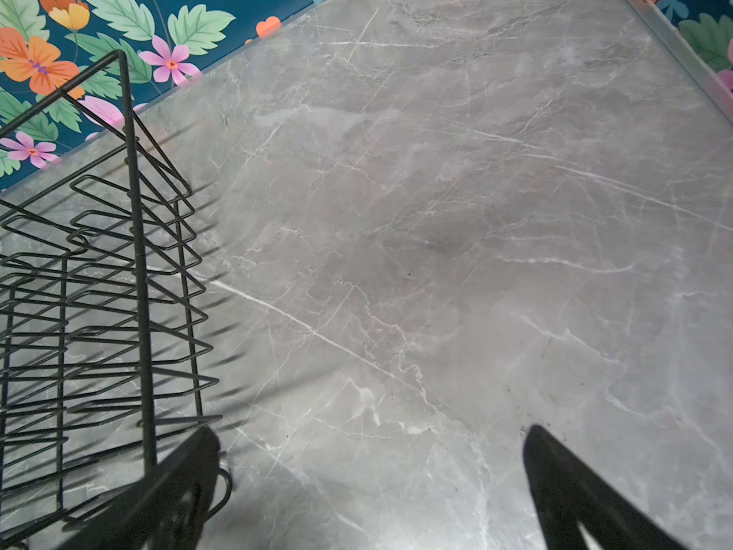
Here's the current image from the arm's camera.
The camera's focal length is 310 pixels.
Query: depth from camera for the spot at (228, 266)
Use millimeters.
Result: 297 mm
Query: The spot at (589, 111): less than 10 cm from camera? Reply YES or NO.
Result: NO
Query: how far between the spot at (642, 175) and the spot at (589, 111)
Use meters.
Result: 0.060 m
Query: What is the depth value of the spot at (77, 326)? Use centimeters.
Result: 33.3 cm
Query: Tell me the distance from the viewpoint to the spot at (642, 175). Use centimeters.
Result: 21.7 cm
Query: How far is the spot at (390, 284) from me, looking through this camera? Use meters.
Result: 0.250 m
